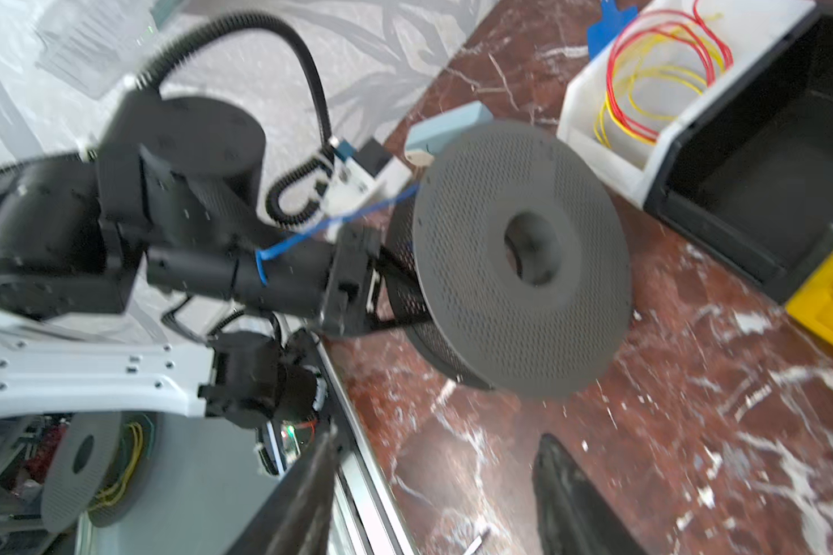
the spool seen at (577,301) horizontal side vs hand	right
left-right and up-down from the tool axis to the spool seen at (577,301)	right: 11.6 cm / down: 8.8 cm
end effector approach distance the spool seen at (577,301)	17.6 cm
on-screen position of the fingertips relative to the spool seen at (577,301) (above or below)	below
